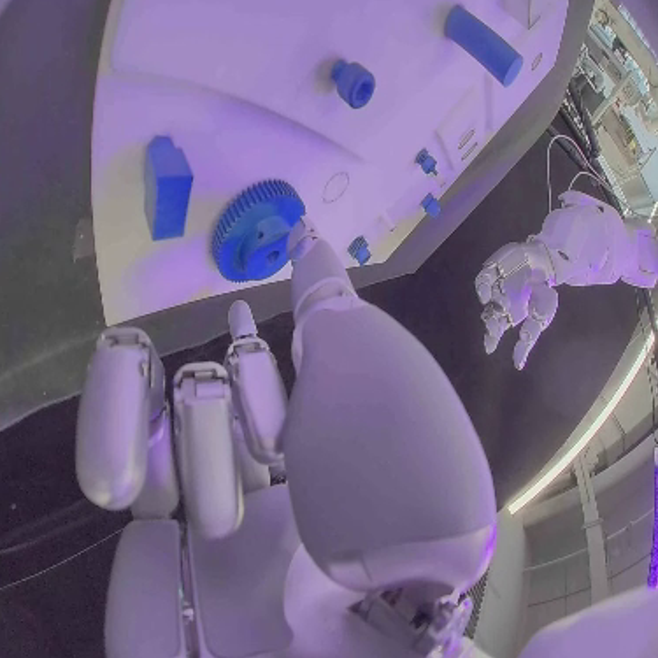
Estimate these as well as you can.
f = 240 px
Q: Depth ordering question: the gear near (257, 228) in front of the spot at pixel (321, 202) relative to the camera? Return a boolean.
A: true
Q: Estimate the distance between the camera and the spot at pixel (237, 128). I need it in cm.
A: 8.2
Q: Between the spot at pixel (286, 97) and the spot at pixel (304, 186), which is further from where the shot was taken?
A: spot at pixel (304, 186)
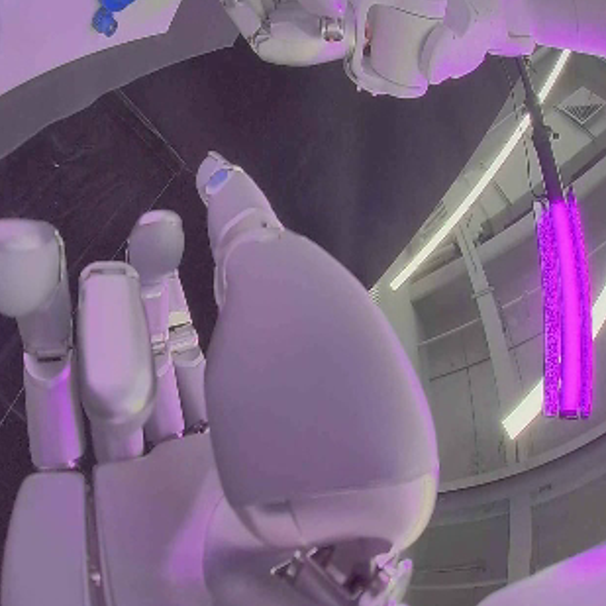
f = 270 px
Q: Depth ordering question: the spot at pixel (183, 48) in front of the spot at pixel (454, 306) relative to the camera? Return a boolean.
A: true
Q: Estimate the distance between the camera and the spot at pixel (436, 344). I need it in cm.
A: 281.7
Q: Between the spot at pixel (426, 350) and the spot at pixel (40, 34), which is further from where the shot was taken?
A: spot at pixel (426, 350)
